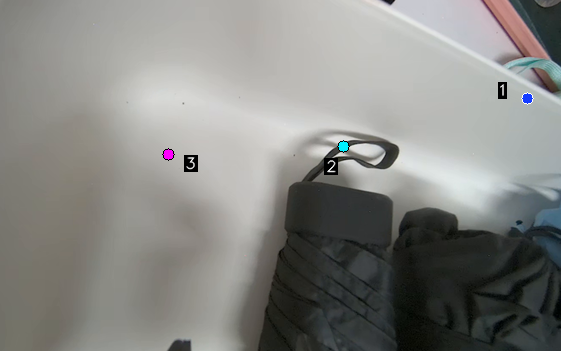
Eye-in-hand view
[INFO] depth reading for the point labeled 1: 14 centimeters
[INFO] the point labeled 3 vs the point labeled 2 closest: the point labeled 3
